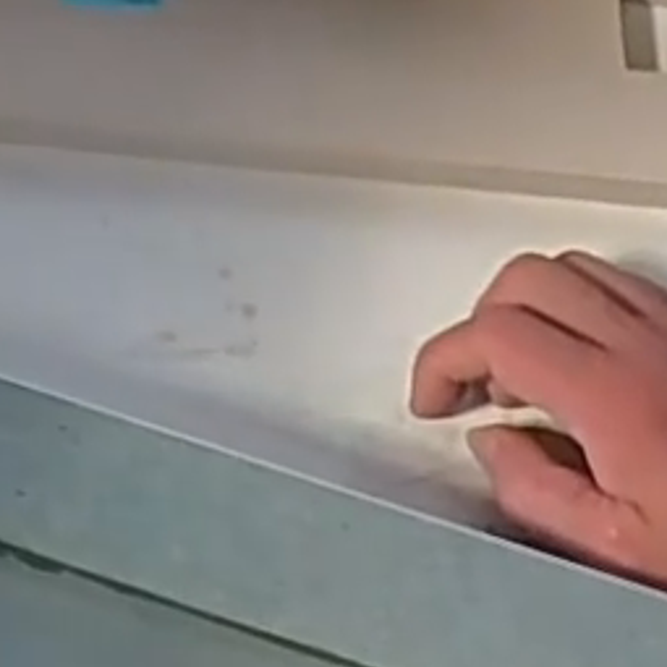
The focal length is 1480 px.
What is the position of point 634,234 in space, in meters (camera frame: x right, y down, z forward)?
(0.109, -0.037, 0.556)

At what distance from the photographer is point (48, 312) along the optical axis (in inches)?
19.89

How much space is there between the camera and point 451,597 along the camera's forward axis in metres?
0.435

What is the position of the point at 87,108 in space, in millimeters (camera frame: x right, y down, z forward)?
(-88, -81, 522)

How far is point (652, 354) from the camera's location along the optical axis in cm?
47.8

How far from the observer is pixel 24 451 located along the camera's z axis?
1.420ft

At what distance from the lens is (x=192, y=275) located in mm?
516

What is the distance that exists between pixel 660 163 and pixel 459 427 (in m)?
0.128

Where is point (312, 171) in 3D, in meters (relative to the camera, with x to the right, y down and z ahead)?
(-0.008, -0.060, 0.545)

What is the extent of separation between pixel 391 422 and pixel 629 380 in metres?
0.081

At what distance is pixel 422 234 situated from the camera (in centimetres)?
54.5

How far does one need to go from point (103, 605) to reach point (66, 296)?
0.417 feet

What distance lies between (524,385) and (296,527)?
0.088 meters

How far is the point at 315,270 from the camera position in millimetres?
527

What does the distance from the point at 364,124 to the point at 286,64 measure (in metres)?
0.038

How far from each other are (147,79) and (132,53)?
1.4cm

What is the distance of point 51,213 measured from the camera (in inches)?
20.49

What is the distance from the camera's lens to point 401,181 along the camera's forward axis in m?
0.549
